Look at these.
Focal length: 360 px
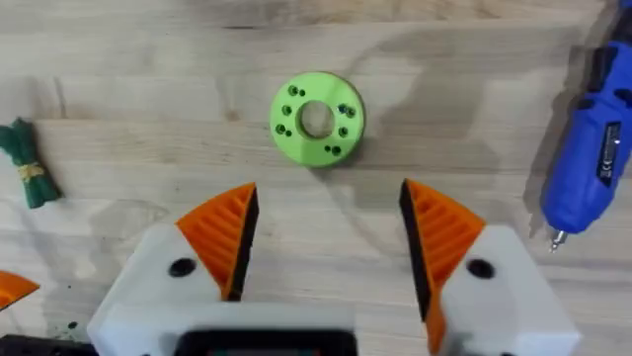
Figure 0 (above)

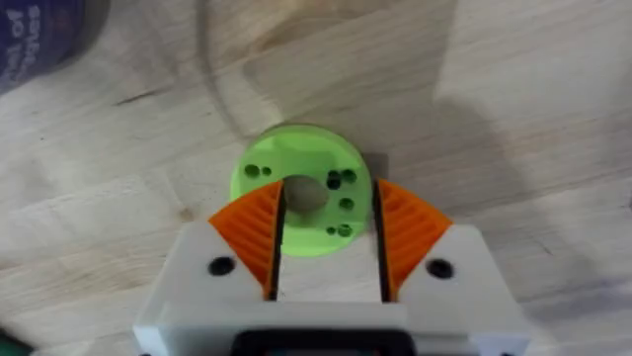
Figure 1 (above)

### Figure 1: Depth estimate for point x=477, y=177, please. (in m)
~0.228 meters

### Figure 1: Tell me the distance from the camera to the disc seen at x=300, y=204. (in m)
~0.242 meters

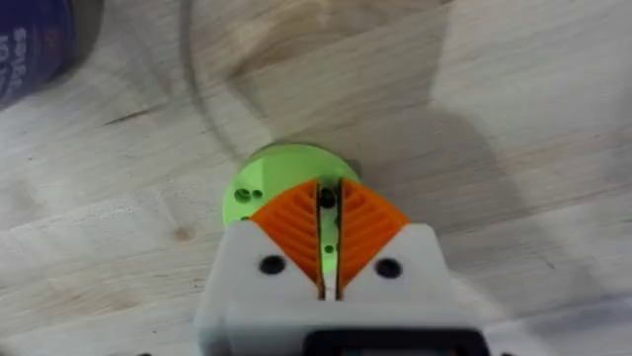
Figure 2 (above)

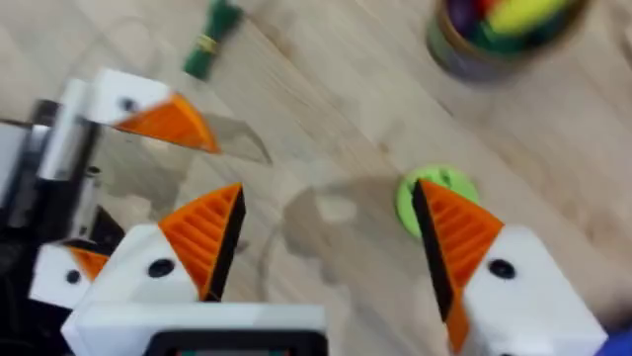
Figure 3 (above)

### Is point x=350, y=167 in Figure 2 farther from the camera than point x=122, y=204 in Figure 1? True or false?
False

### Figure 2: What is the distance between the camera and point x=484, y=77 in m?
~0.193 meters

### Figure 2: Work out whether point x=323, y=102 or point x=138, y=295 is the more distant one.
Point x=138, y=295

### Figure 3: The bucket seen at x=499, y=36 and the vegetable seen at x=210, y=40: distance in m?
~0.307 meters

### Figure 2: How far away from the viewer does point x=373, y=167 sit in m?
~0.220 meters

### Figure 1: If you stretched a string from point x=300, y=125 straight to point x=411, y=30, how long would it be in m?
~0.080 meters

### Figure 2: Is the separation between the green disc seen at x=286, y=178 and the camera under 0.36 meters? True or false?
True

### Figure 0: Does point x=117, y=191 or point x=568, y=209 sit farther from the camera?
Point x=117, y=191

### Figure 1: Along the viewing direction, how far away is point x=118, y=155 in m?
~0.240 meters

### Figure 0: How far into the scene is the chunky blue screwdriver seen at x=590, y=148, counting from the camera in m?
~0.288 meters

